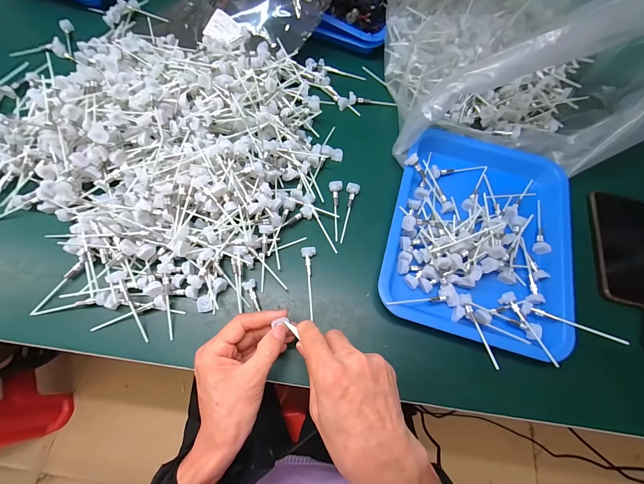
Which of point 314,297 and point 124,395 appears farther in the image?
point 124,395

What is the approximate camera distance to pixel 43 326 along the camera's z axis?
0.33 metres

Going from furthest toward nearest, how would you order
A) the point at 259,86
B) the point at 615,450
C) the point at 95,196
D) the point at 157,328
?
the point at 615,450, the point at 259,86, the point at 95,196, the point at 157,328

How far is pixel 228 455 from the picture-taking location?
22.9 centimetres

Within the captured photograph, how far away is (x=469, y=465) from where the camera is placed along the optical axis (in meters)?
0.93

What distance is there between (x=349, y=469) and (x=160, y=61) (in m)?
0.55

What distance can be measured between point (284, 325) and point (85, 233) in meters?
0.27

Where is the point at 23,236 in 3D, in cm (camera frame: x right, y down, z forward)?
(-39.0, -0.7, 37.2)

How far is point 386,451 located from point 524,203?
0.40 m

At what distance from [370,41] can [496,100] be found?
9.02 inches

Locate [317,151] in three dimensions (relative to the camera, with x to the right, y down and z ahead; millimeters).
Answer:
(-6, -136, 426)

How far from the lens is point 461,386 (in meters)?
0.32

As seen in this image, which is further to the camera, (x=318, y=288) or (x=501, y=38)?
(x=501, y=38)

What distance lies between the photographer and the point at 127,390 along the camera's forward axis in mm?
969

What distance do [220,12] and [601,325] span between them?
2.535ft

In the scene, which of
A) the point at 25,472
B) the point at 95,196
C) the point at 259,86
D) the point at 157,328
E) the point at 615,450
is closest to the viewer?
the point at 157,328

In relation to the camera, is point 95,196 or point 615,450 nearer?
point 95,196

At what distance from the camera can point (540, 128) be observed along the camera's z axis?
0.46 metres

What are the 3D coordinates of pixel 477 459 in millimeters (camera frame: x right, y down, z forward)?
(513, 717, 940)

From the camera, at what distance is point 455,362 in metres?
0.33

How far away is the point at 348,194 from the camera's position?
1.334 ft

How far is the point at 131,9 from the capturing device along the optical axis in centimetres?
54.6

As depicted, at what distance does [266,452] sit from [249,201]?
271 mm
